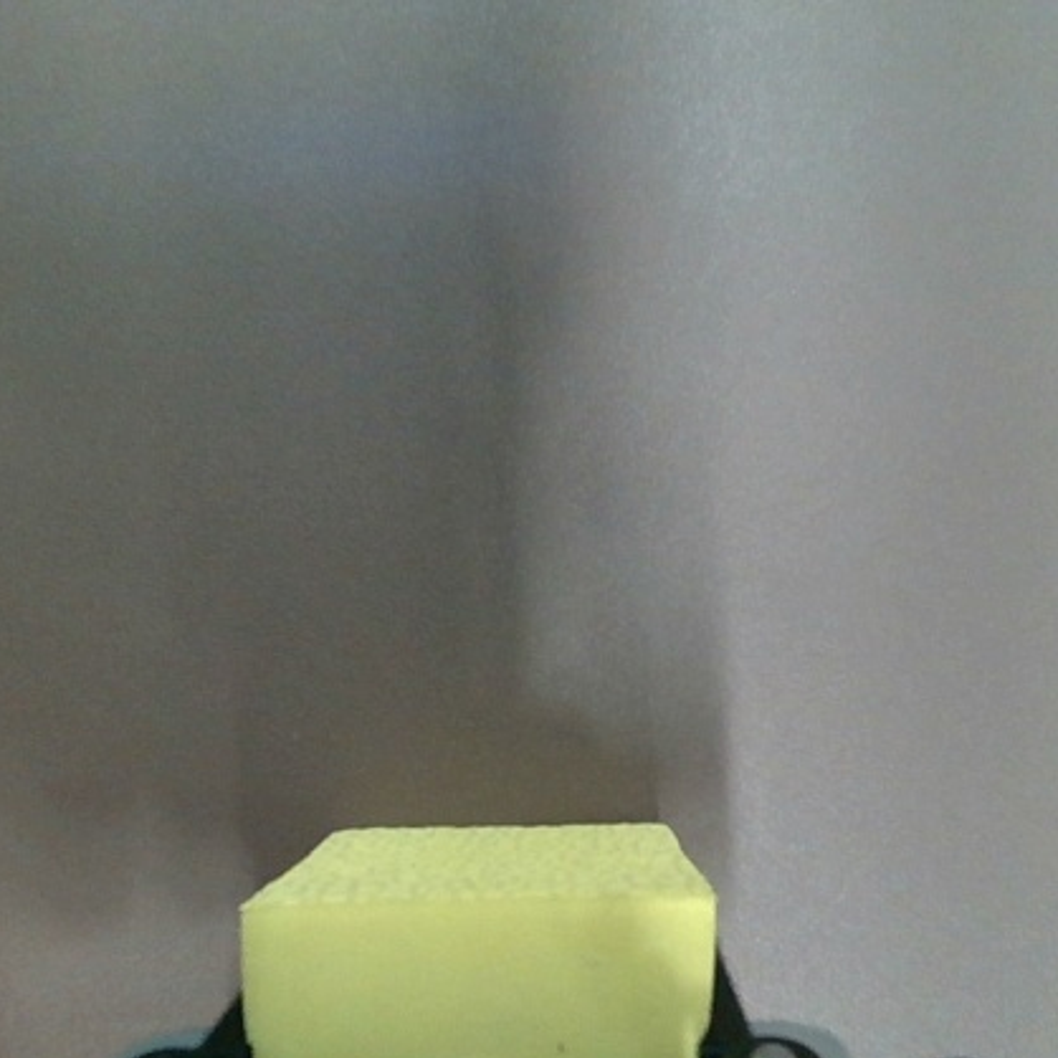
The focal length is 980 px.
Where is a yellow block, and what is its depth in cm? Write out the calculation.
Position in the image: (474, 1001)
Edges: (246, 1020), (707, 1020)
Apparent size = 707 - 246 = 461 px
True size ≈ 5.8 cm
Depth = focal length × true size / apparent size = 980 × 5.8 / 461 = 12.3 cm
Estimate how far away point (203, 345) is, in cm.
17.9
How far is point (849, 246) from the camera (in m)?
0.194
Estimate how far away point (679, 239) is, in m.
0.190
